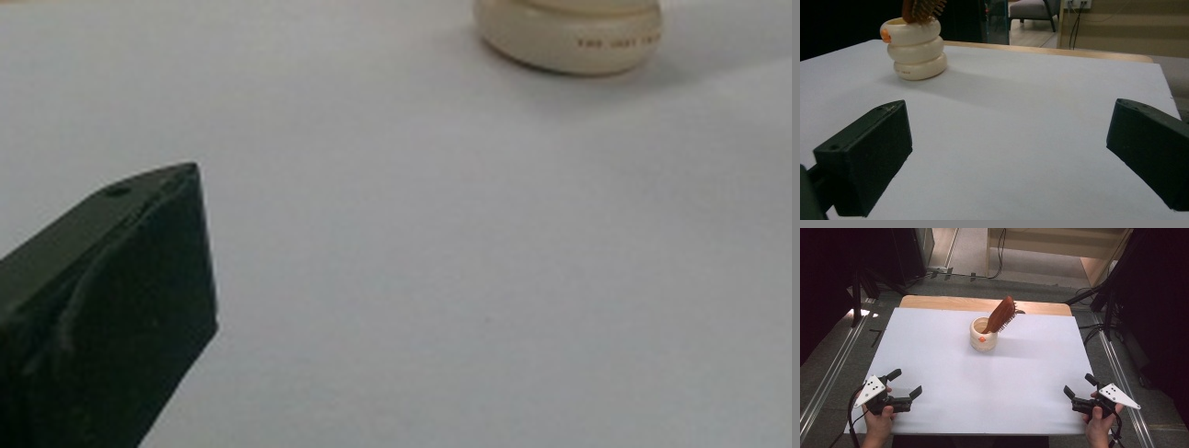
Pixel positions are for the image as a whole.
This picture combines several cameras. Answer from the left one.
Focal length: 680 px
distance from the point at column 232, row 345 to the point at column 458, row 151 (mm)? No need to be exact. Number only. 124
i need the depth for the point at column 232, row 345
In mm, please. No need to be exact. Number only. 194
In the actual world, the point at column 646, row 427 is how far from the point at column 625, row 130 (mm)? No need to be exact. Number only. 160
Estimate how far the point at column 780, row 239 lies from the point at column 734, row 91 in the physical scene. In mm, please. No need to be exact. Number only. 127
